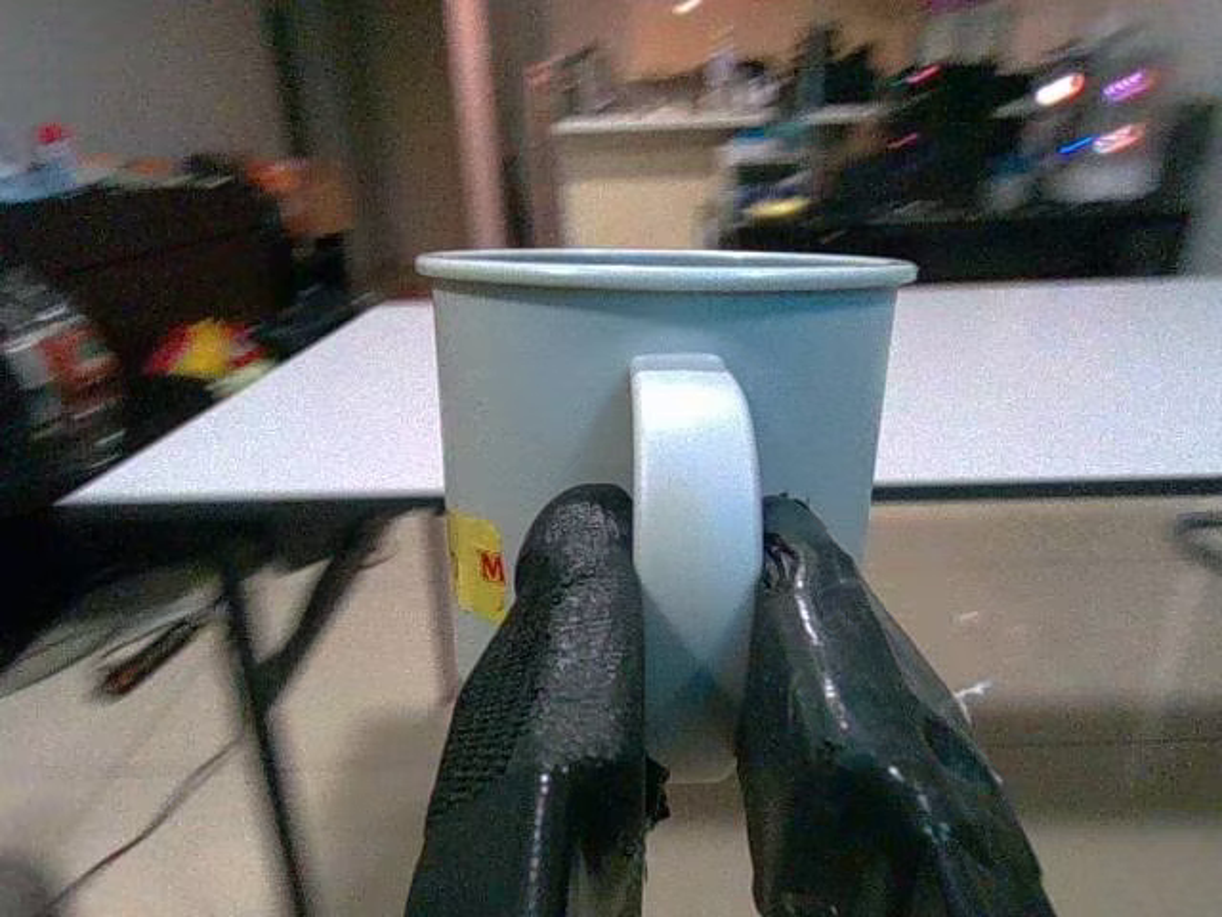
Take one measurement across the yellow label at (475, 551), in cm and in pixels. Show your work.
Real span ≈ 1.7 cm
Edges: (472, 516), (482, 617)
Span in pixels = √((482 - 472)² + (617 - 516)²) = 101 px
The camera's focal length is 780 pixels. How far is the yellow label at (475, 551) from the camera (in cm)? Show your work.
Distance from the camera = focal length · real span / span in pixels = 780 · 1.7 / 101 = 13.1 cm
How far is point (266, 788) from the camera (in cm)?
72.6
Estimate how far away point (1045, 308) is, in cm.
88.4
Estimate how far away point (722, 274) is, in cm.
9.4
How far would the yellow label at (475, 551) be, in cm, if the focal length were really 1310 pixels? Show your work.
Distance from the camera = focal length · real span / span in pixels = 1310 · 1.7 / 101 = 22.0 cm
